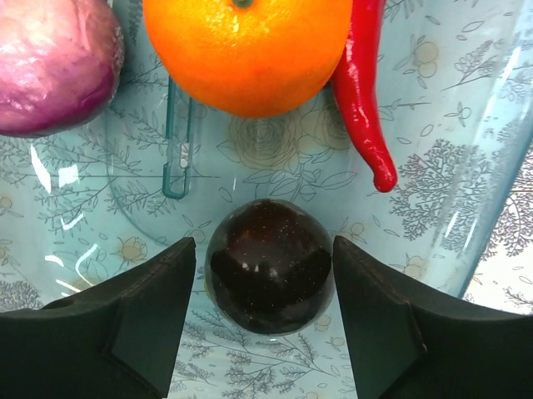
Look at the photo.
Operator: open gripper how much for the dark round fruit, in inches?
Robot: Looks like 2.2 inches.
